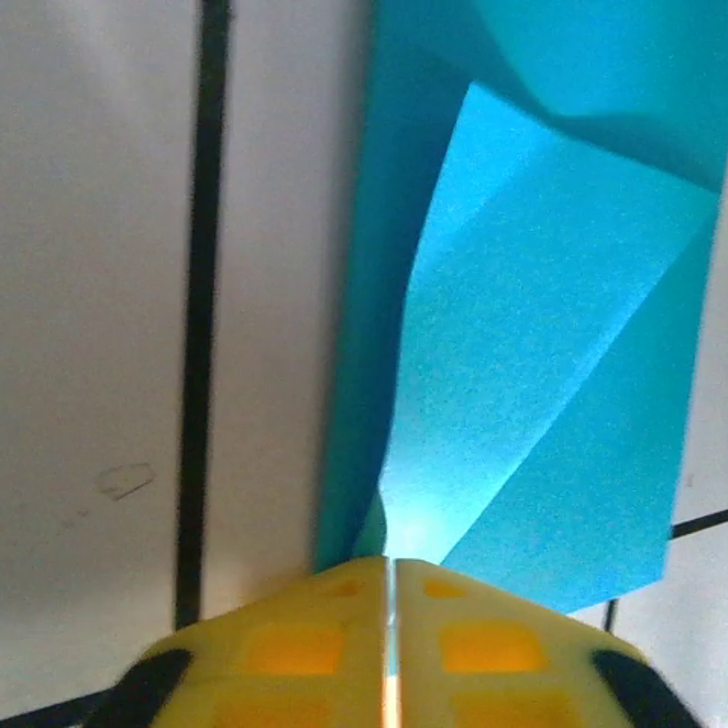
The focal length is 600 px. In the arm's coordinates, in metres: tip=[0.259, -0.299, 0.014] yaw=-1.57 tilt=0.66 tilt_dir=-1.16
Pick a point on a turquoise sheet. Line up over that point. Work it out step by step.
Turquoise sheet: pixel (546, 140)
Spot straight below the gripper: (372, 572)
Error right in the image ≈ 0.032 m
Error up in the image ≈ 0.069 m
Image right, in the arm's axes = (cos(yaw), sin(yaw)) = (cos(-1.57), sin(-1.57)) = (0.001, -1.000)
Image up, in the arm's axes = (-sin(yaw), cos(yaw)) = (1.000, 0.001)
Move = error right · image right + error up · image up = 0.032 · (0.001, -1.000) + 0.069 · (1.000, 0.001) = (0.069, -0.032) m
Goal = tip + move = (0.259, -0.299) + (0.069, -0.032) = (0.328, -0.331) m
Length of the move = √(0.069² + (-0.032)²) = 0.076 m
Lined up before moving (within 0.02 m)? 0.076 ≥ 0.02, so no
